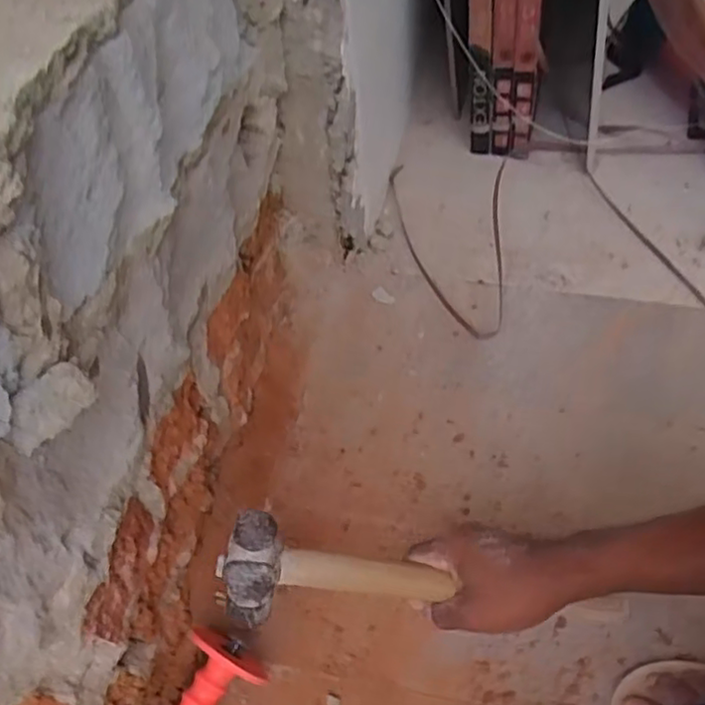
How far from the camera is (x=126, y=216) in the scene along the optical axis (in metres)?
0.444

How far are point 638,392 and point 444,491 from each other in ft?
0.769

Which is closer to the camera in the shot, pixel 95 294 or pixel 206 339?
pixel 95 294

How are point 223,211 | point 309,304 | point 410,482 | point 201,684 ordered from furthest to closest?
1. point 309,304
2. point 410,482
3. point 223,211
4. point 201,684

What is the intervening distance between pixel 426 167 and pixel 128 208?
1.939 ft

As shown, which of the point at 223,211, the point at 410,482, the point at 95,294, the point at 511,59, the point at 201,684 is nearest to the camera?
the point at 95,294

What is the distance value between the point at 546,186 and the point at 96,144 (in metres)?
0.665

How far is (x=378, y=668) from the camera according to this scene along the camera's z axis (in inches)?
22.71

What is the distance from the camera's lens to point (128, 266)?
45.8 cm

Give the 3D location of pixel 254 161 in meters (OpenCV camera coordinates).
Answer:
(-0.091, -0.175, 0.677)

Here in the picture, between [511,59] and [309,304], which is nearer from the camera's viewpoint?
[309,304]

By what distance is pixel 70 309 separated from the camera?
402mm

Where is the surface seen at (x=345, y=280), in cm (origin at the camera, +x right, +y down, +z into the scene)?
(-0.8, -8.1, 82.5)

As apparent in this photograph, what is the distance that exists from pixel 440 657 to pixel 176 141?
46.6cm

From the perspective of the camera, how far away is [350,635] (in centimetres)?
59.9

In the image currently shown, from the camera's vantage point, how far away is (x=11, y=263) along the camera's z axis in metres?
0.338

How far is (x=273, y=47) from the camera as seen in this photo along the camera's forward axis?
2.130ft

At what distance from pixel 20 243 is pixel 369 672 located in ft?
1.452

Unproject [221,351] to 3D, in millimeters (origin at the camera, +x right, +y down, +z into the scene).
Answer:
(-120, 1, 642)

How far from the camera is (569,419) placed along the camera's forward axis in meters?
0.704

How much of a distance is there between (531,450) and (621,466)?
0.292ft

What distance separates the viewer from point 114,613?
1.591ft
